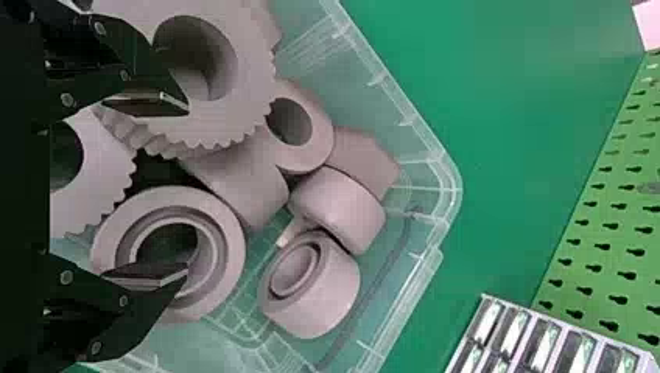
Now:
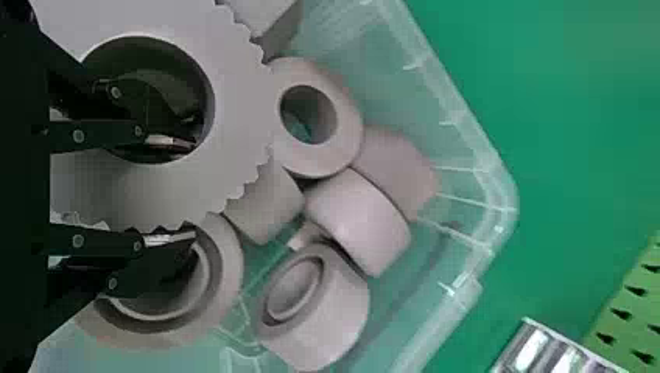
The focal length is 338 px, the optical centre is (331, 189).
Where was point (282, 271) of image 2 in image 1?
[277, 261]
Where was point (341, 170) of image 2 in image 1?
[319, 167]
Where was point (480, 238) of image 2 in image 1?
[438, 214]
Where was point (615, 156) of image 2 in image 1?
[534, 150]
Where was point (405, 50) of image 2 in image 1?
[368, 70]
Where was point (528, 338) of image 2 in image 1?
[485, 310]
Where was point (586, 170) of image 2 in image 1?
[513, 163]
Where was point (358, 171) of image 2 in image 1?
[333, 167]
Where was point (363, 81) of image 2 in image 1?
[334, 96]
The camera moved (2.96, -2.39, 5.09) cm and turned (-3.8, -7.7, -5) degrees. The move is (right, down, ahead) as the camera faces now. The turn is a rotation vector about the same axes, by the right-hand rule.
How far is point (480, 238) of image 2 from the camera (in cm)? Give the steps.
Match in image 1: (438, 214)
Lens distortion: small
With the camera's turn undone = (438, 214) rotated by (3.8, 7.7, 5) degrees = (488, 204)
Parallax in y = 204 - 238 = -34 px
Pixels from centre = 204 - 189 = 15 px
Depth = (focal length * move down - pixels from centre * move ahead) / parallax = (338 * (-2.39) - 15 * 5.09) / (-34) = (-807.82 - 76.35) / (-34) = -884.17 / (-34) = 26.0 cm
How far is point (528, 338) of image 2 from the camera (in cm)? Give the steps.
Match in image 1: (485, 310)
Lens distortion: small
With the camera's turn undone = (485, 310) rotated by (3.8, 7.7, 5) degrees = (528, 308)
Parallax in y = 308 - 338 = -30 px
Pixels from centre = 308 - 189 = 119 px
Depth = (focal length * move down - pixels from centre * move ahead) / parallax = (338 * (-2.39) - 119 * 5.09) / (-30) = (-807.82 - 605.71) / (-30) = -1413.53 / (-30) = 47.1 cm
